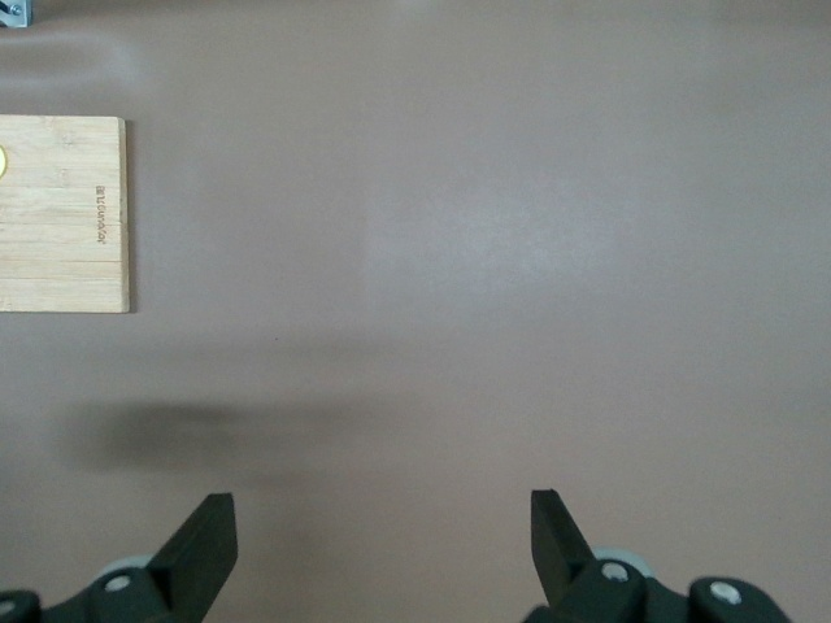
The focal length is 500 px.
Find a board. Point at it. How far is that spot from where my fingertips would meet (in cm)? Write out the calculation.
Where the fingertips would meet: at (385, 496), depth ≈ 16.4 cm
Board: at (65, 260), depth ≈ 61.1 cm
Ahead = object depth − fingertip depth = 61.1 − 16.4 = 44.7 cm
Right of the fingertips ≈ -42.2 cm
Down from the fingertips ≈ -12.5 cm
Total distance = √(ahead² + right² + down²) = √(44.7² + (-42.2)² + (-12.5)²) = 62.7 cm
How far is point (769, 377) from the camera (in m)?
0.63
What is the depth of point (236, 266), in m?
0.62
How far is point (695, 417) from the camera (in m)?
0.63
